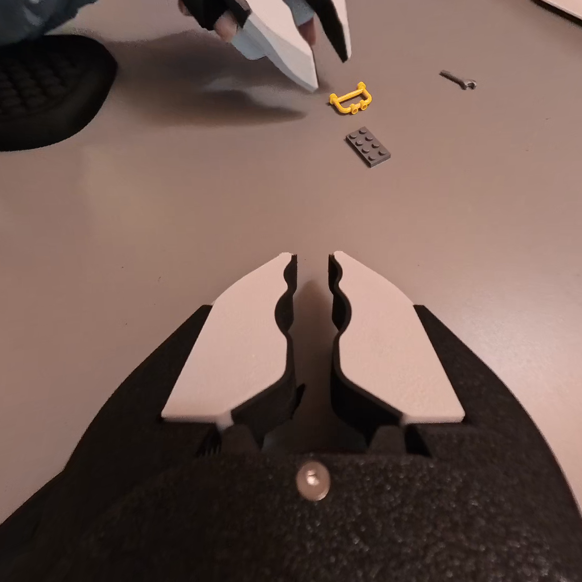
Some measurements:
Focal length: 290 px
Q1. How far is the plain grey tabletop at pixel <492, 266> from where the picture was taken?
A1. 151 millimetres

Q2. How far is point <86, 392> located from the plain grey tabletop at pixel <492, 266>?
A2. 226 millimetres

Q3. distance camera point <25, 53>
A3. 273 millimetres

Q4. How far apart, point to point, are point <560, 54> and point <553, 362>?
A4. 240 millimetres

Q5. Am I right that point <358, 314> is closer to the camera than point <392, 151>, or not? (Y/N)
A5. Y

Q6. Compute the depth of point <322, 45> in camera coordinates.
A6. 242 millimetres

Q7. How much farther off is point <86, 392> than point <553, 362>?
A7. 34 millimetres

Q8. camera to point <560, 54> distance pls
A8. 197 millimetres

